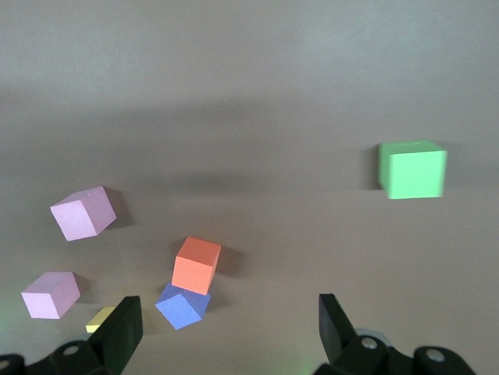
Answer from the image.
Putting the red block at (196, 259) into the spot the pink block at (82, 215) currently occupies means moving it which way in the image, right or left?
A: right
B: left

B

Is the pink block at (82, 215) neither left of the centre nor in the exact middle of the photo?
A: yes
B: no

B

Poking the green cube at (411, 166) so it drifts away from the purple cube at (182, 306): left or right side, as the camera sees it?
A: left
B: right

A

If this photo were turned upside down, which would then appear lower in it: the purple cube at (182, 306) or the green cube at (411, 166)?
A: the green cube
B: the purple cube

A

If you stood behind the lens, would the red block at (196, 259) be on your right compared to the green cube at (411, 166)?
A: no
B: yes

A

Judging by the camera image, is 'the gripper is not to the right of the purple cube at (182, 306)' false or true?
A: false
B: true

A

